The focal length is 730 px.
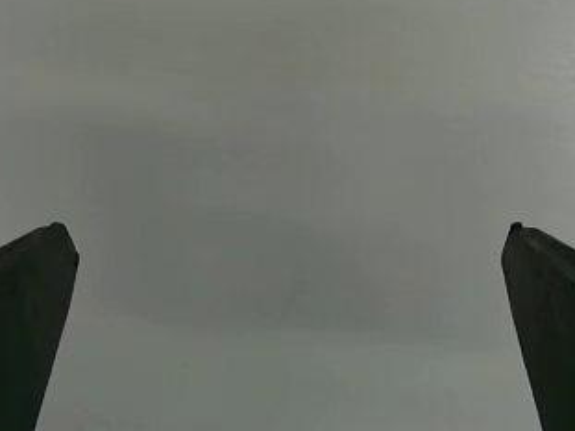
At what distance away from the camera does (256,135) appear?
27.6cm

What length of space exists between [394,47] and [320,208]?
0.215 feet

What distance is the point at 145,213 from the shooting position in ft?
0.97

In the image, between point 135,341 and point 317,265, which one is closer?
point 317,265

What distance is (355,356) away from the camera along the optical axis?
281mm

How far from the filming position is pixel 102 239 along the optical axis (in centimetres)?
30.3

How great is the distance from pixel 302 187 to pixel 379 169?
3.1 cm

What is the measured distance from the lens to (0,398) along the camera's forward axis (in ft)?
0.39

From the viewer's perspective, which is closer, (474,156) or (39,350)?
(39,350)

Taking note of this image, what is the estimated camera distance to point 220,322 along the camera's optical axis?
295mm

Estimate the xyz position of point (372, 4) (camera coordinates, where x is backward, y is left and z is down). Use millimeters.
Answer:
(-254, -31, -76)

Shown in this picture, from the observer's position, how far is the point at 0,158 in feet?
1.02

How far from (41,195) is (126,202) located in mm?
40

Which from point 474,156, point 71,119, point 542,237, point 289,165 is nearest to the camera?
point 542,237

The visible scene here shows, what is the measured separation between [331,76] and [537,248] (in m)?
0.15

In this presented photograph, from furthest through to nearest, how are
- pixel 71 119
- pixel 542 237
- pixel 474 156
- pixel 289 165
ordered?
pixel 71 119
pixel 289 165
pixel 474 156
pixel 542 237

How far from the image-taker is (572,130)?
0.24 metres

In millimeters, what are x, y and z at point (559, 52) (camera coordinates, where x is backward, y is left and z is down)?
(-239, -93, -55)

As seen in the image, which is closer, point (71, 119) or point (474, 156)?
point (474, 156)

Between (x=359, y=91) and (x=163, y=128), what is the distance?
0.08 meters

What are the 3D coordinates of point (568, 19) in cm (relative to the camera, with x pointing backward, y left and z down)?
(-23.6, -9.5, -6.6)

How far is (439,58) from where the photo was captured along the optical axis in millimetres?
251

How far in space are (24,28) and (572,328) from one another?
0.848 ft
